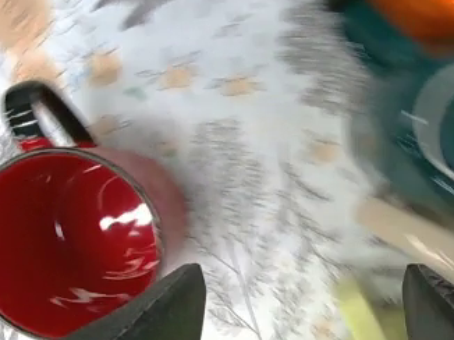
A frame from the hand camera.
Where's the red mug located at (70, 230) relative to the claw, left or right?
left
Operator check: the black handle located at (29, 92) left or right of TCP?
left
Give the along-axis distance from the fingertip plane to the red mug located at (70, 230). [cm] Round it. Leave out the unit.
11
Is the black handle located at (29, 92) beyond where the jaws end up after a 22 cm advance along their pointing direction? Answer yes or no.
No.
